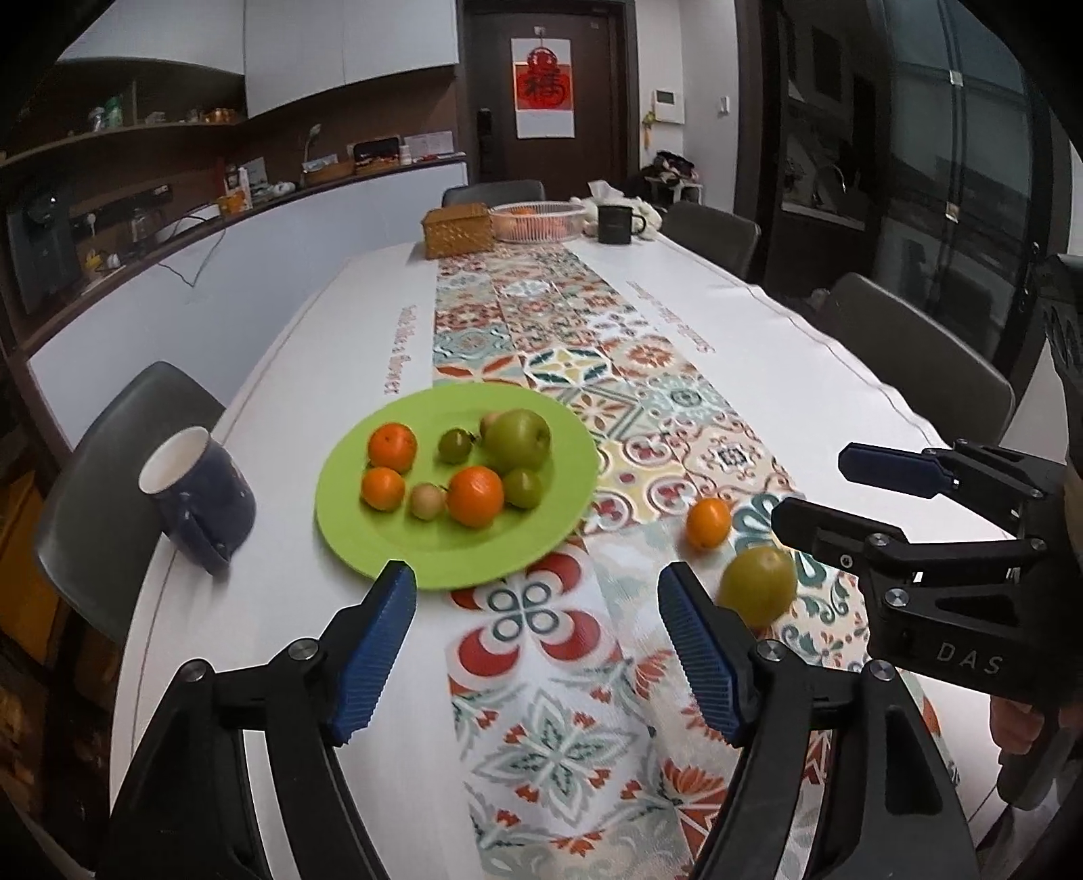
The distance separating the dark blue mug at (x=204, y=502) and the green apple at (x=516, y=441) is roughly twenty-four centimetres.
Edge to edge, the green apple at (x=516, y=441) spans five centimetres.
The green plate at (x=449, y=554) lies at roughly twenty-six centimetres from the camera.
